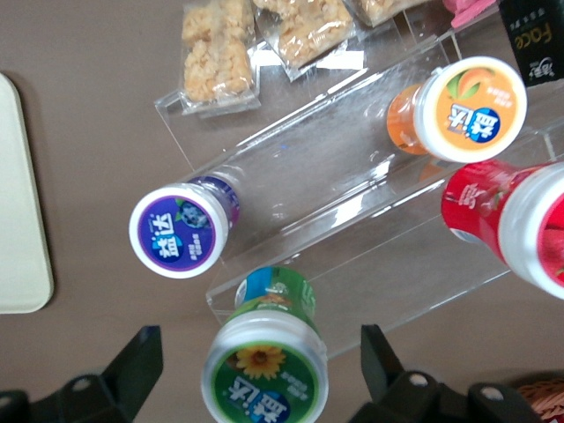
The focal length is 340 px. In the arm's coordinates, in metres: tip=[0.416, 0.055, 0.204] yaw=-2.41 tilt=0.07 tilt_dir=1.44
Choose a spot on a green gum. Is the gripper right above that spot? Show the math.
Green gum: pixel (267, 366)
Where the gripper would land: (264, 328)
Error right in the image: about 0.003 m
Error up in the image: about -0.008 m
Image right, in the arm's axes = (cos(yaw), sin(yaw)) = (cos(-2.41), sin(-2.41)) = (-0.744, -0.668)
Image up, in the arm's axes = (-sin(yaw), cos(yaw)) = (0.668, -0.744)
Move = error right * image right + error up * image up = 0.003 * (-0.744, -0.668) + (-0.008) * (0.668, -0.744) = (-0.008, 0.004) m
Goal = tip + move = (0.416, 0.055) + (-0.008, 0.004) = (0.408, 0.059) m
Distance to move = sqrt((-0.008)^2 + 0.004^2) = 0.009 m
Lined up (within 0.02 m)? 0.009 < 0.02, so yes
